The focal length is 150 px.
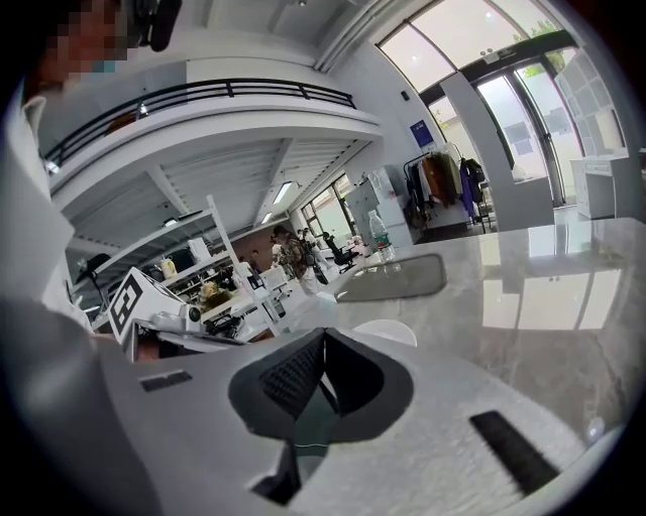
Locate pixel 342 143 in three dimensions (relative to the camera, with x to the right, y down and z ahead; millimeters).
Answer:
(424, -2544, 3116)

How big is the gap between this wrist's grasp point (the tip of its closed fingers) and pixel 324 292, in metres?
0.523

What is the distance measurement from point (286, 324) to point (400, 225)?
9.597 ft

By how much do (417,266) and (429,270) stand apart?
2.34 inches

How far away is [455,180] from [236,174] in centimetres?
383.2

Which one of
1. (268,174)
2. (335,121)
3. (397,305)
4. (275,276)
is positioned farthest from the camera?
(275,276)

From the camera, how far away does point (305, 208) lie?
16.035 feet

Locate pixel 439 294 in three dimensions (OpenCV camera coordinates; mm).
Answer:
(269, 101, 299)

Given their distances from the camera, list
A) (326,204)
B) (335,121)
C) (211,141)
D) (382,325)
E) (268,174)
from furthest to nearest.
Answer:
(326,204) → (268,174) → (335,121) → (211,141) → (382,325)

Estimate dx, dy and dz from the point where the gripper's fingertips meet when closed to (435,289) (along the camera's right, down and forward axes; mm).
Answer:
(277, 40, 211)

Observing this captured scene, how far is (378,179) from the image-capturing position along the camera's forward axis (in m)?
2.866

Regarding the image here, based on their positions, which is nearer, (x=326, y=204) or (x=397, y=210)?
(x=397, y=210)

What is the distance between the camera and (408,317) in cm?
28.8

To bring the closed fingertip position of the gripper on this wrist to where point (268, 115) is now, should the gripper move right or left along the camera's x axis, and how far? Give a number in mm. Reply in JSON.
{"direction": "left", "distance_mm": 684}

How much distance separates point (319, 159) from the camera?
3.506 meters

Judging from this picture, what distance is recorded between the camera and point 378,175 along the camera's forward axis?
9.308 ft

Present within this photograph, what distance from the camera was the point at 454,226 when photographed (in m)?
2.281

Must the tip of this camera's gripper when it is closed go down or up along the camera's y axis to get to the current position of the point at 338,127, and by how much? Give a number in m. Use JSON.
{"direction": "up", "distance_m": 2.080}

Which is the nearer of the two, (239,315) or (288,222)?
(239,315)

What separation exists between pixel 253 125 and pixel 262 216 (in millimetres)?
3428

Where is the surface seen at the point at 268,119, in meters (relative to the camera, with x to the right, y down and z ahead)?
(-0.681, -1.628, 1.452)

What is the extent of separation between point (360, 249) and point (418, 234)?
1.433m

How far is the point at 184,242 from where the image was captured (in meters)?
1.460

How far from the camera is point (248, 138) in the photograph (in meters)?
1.485

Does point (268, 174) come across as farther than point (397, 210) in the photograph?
Yes

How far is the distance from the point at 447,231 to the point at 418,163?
1357 mm

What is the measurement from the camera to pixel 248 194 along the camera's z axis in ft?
11.513
